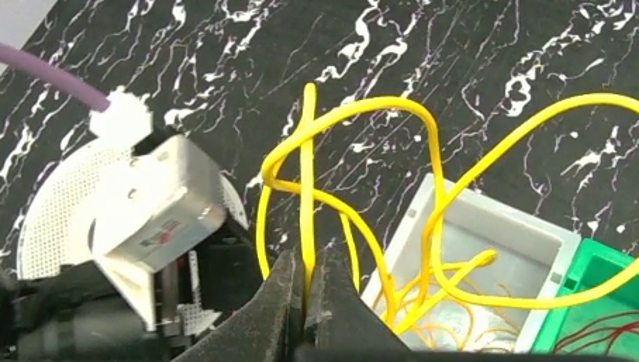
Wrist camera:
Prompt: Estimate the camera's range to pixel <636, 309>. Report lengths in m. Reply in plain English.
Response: The depth of pixel <636, 309> is 0.454m.

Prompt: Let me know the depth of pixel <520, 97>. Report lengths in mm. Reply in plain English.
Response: From the viewpoint of this photo, pixel <520, 97> is 548mm away.

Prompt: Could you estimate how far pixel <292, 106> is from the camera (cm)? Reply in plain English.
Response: The distance between the lens and pixel <292, 106> is 61.5cm.

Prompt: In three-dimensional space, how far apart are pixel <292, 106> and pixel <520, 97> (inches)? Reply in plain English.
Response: The estimated distance from pixel <520, 97> to pixel <292, 106> is 8.6in.

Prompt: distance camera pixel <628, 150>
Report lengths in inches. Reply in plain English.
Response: Seen from the camera, pixel <628, 150> lies at a depth of 19.8in.

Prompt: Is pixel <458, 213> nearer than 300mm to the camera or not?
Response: No

